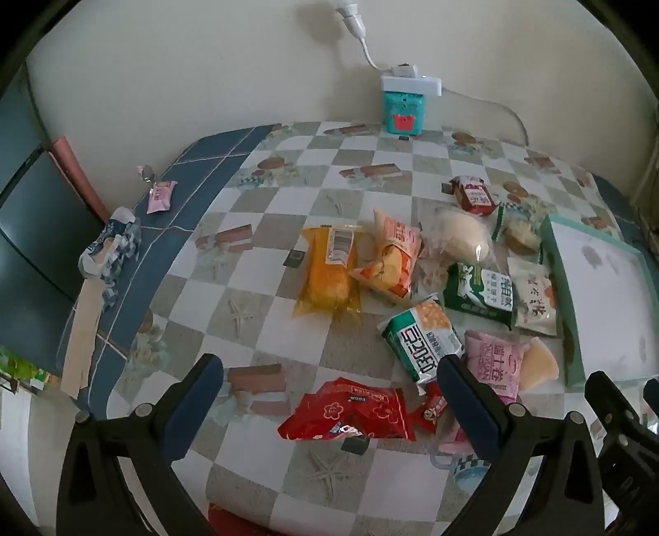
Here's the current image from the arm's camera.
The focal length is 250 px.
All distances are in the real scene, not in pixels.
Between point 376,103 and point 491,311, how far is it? 0.480 m.
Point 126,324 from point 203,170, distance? 0.354 m.
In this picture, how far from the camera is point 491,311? 0.208 m.
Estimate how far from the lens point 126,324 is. 0.276 m.
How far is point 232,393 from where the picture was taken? 0.215 m.
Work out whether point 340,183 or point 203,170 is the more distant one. Point 203,170.
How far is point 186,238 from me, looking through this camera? 0.345 m.
